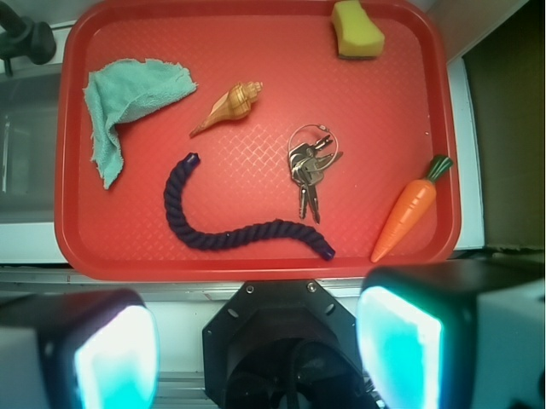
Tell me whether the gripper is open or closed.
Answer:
The gripper is open.
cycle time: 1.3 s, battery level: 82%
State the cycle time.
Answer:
The cycle time is 1.3 s.
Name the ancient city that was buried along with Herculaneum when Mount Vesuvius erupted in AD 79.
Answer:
The city was Pompeii.
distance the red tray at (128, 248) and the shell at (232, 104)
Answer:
Around 17.9 cm
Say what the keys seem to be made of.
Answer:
Silvery metal
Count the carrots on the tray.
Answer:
There is one carrot on the tray.
